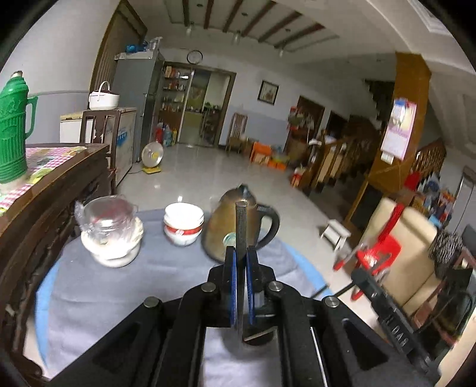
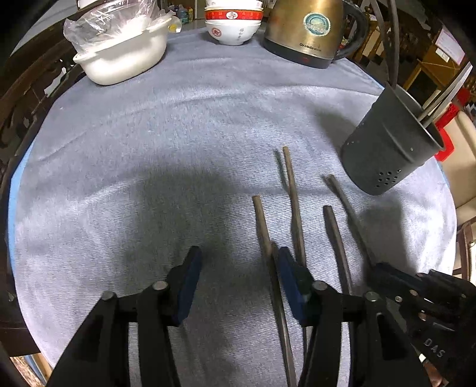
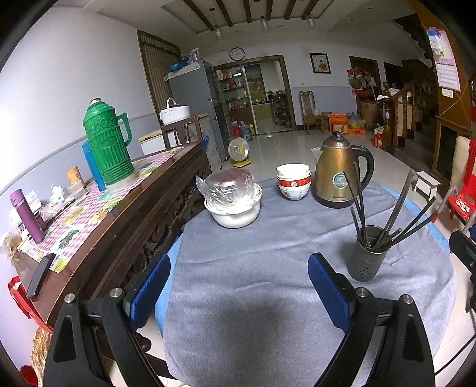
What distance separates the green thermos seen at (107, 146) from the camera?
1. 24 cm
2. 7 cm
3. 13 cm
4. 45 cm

4.

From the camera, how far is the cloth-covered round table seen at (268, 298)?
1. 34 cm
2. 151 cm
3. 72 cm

1.

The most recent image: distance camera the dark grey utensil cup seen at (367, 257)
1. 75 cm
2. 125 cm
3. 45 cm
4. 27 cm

4.

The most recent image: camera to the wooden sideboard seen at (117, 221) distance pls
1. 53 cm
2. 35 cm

2.

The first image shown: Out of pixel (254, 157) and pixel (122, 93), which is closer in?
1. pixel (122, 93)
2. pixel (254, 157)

1.

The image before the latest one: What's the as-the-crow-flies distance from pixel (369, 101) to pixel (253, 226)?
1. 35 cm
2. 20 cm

1.

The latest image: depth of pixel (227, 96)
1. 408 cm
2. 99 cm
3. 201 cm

1.

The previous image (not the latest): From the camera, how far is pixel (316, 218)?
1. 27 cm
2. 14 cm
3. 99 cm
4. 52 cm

2.

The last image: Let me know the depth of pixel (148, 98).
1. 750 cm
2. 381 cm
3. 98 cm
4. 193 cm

4.

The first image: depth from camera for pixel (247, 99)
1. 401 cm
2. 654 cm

1.

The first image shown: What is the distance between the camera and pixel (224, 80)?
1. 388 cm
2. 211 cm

1.

